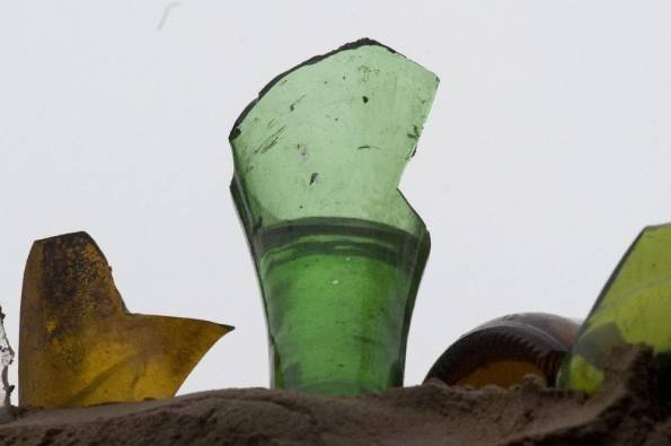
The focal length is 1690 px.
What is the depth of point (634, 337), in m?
0.430
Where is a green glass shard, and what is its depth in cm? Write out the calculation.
Pixel: (335, 216)
Edge pixels: (332, 392), (338, 50)
Span in the image = √((338 − 332)² + (392 − 50)²) = 342 px
Real span ≈ 11.0 cm
Depth = focal length × real span ÷ span in the image = 1690 × 11.0 ÷ 342 = 54.4 cm
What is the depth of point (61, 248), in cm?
55.0
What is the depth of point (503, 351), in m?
0.623
